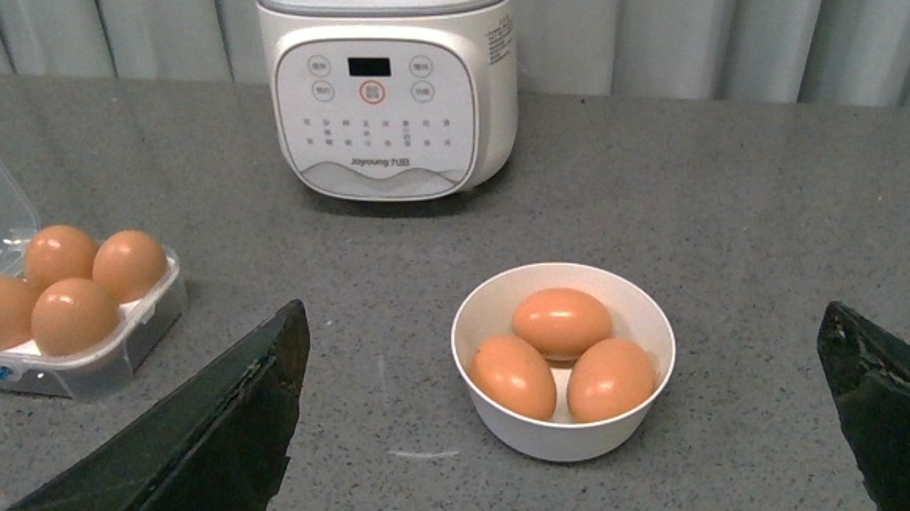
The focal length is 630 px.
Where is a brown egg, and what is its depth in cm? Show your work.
Location: (508, 369)
Edges: (478, 350), (555, 401)
Size in pixels = √((555 - 478)² + (401 - 350)²) = 92 px
True size ≈ 4.8 cm
Depth = focal length · true size / size in pixels = 630 · 4.8 / 92 = 32.9 cm
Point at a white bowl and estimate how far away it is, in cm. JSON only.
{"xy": [559, 439], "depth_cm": 29.9}
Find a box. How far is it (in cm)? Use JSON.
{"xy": [90, 373], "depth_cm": 34.8}
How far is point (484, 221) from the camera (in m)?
0.511
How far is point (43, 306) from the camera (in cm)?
34.6
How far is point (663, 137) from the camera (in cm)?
64.8
